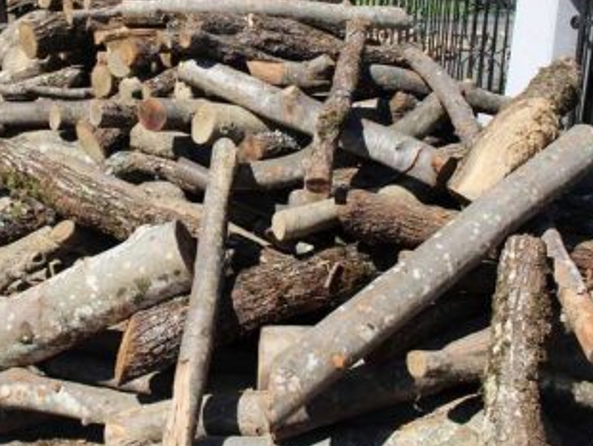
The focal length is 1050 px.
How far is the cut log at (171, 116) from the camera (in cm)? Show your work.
Opposite edges: (140, 101), (206, 100)
Physical size ≈ 33.1 cm
Size in pixels = √((206 − 140)² + (101 − 100)²) = 66 px
Distance = focal length × physical size / size in pixels = 1050 × 33.1 / 66 = 526.6 cm
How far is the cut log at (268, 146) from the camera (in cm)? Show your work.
Opposite edges: (237, 155), (299, 141)
Physical size ≈ 31.3 cm
Size in pixels = √((299 − 237)² + (155 − 141)²) = 64 px
Distance = focal length × physical size / size in pixels = 1050 × 31.3 / 64 = 513.5 cm
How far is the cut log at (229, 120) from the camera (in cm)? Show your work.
Opposite edges: (190, 126), (267, 126)
Physical size ≈ 38.4 cm
Size in pixels = 267 − 190 = 77 px
Distance = focal length × physical size / size in pixels = 1050 × 38.4 / 77 = 523.6 cm
